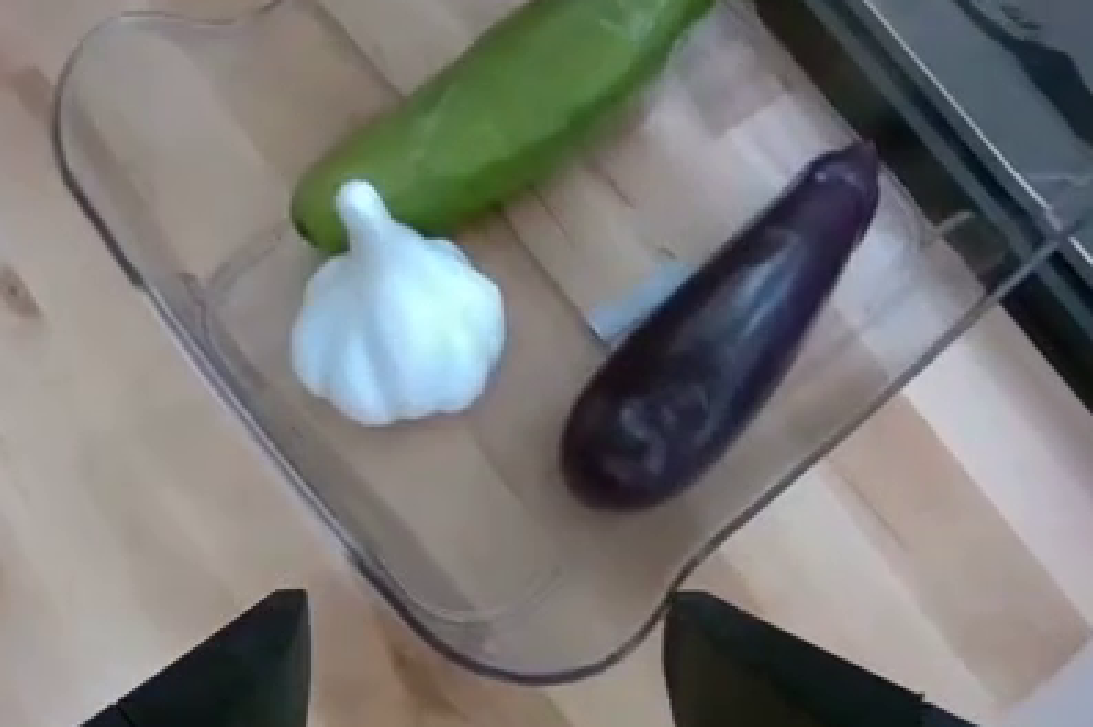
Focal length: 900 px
In the wrist camera's frame, what's the left/right, up/down and forward/back translation from the purple eggplant seen at (678, 392) to the green cucumber seen at (524, 97)?
[A] left by 1.7 in / up by 3.4 in / forward by 0.4 in
[B] right by 1.7 in / down by 3.4 in / forward by 0.4 in
[C] right by 1.7 in / up by 3.4 in / forward by 0.4 in
[D] left by 1.7 in / down by 3.4 in / forward by 0.4 in
A
Does the purple eggplant come in wider than 1.1 in?
[A] No
[B] Yes
B
